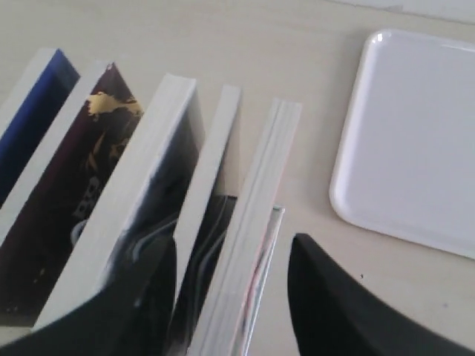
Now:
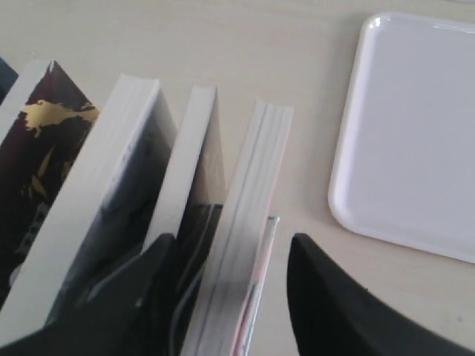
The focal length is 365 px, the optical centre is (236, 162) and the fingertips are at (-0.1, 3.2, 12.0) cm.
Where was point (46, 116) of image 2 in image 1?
[103, 105]
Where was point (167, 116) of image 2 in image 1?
[197, 113]
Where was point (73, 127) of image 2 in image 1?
[120, 116]
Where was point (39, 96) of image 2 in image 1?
[100, 88]
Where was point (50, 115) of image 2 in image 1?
[105, 104]
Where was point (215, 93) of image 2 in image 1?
[241, 92]
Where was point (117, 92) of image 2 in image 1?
[162, 88]
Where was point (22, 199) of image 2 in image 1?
[81, 173]
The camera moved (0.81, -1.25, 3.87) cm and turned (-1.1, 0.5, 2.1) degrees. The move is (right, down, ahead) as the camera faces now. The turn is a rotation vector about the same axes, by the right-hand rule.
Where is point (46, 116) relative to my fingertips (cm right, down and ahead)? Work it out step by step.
Same point in image 1: (103, 105)
Lens distortion: small
With the camera's turn undone = (103, 105) rotated by (1.1, -0.5, -2.1) degrees = (97, 103)
Disparity in x = 97 − 46 = 51 px
Pixels from centre = 97 − 236 = -139 px
Depth = (focal length × move right − pixels from centre × move ahead) ÷ disparity = (365 × 0.81 − (-139) × 3.87) ÷ 51 = (295.65 − (-537.93)) ÷ 51 = 833.58 ÷ 51 = 16.3 cm
Right of the camera = (x − centre x) × depth ÷ focal length = (46 − 236) × 16.3 ÷ 365 = -8.5 cm
Down from the camera = (y − centre y) × depth ÷ focal length = (116 − 162) × 16.3 ÷ 365 = -2.1 cm
Offset = (right, down, depth) − fingertips = (-8.5, -2.1, 16.3) − (-0.1, 3.2, 12.0) = (-8.4, -5.3, 4.3) cm
Between the fingers? no
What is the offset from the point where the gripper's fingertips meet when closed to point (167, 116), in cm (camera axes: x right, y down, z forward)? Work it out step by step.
Same point in image 1: (197, 113)
Lens distortion: small
With the camera's turn undone = (197, 113) rotated by (1.1, -0.5, -2.1) degrees = (192, 107)
Disparity in x = 192 − 167 = 25 px
Pixels from centre = 192 − 236 = -44 px
Depth = (focal length × move right − pixels from centre × move ahead) ÷ disparity = (365 × 0.81 − (-44) × 3.87) ÷ 25 = (295.65 − (-170.28)) ÷ 25 = 465.93 ÷ 25 = 18.6 cm
Right of the camera = (x − centre x) × depth ÷ focal length = (167 − 236) × 18.6 ÷ 365 = -3.5 cm
Down from the camera = (y − centre y) × depth ÷ focal length = (116 − 162) × 18.6 ÷ 365 = -2.3 cm
Offset = (right, down, depth) − fingertips = (-3.5, -2.3, 18.6) − (-0.1, 3.2, 12.0) = (-3.4, -5.5, 6.6) cm
Between the fingers? no
